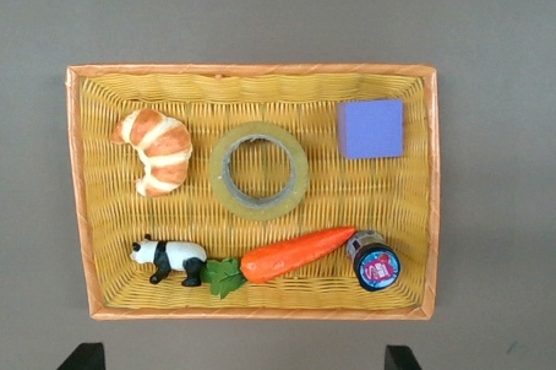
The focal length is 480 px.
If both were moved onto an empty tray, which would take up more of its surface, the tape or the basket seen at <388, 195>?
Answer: the basket
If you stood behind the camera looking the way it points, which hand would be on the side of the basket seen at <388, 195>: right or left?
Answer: right
